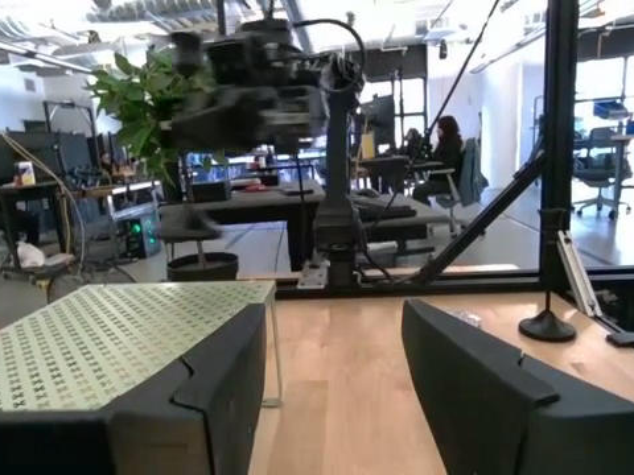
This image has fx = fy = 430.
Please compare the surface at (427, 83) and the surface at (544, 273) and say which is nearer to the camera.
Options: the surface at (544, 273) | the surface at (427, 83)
the surface at (544, 273)
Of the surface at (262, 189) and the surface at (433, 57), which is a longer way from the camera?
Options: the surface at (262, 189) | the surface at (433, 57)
the surface at (433, 57)
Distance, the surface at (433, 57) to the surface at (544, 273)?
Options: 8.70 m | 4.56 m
4.56 m
